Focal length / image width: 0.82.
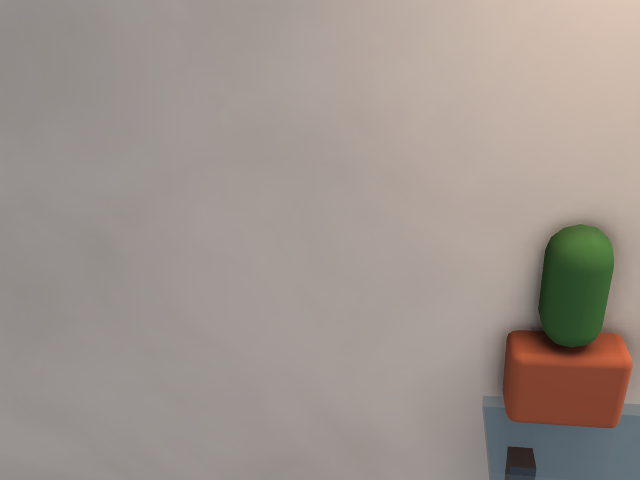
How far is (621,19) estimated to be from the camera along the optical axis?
0.565 metres

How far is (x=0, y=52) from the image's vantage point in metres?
0.716

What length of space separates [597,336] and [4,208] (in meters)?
0.931

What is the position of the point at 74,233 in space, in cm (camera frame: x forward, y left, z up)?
(85.5, 39.5, 1.0)

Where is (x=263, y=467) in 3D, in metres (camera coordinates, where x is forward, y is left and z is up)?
(1.079, 0.115, -0.463)

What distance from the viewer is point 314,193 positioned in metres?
0.739

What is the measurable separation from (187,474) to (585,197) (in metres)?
0.958

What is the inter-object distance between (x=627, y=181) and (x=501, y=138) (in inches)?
6.42

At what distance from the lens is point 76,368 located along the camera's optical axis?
102.7 centimetres

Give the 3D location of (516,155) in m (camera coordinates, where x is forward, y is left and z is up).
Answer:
(0.660, -0.244, 0.105)

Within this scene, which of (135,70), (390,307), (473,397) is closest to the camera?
(135,70)

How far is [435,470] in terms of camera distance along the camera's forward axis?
988 millimetres

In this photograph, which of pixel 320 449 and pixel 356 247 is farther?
pixel 320 449

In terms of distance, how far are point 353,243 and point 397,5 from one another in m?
0.321

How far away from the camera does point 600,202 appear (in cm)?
67.1

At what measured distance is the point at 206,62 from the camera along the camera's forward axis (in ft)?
2.203

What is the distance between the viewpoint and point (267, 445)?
104.1cm

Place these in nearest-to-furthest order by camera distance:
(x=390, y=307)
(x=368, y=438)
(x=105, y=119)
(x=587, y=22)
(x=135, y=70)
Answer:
1. (x=587, y=22)
2. (x=135, y=70)
3. (x=105, y=119)
4. (x=390, y=307)
5. (x=368, y=438)

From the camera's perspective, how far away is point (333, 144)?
69.7 centimetres

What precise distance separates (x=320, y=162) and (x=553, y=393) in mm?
471

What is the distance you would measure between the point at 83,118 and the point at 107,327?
39.1 centimetres

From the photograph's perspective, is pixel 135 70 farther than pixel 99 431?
No
